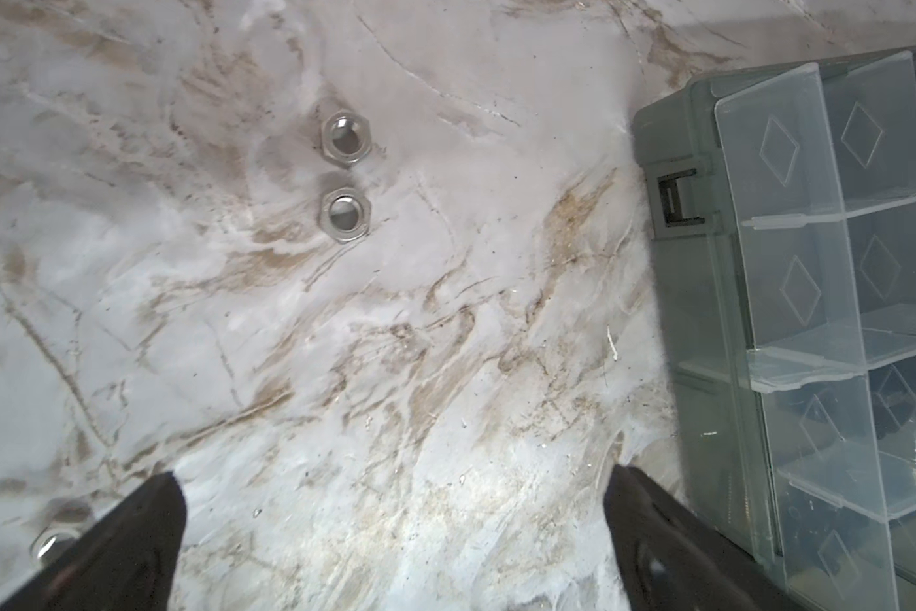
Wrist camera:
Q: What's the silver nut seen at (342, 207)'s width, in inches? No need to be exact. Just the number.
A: 1
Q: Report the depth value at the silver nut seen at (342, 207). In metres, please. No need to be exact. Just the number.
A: 0.22
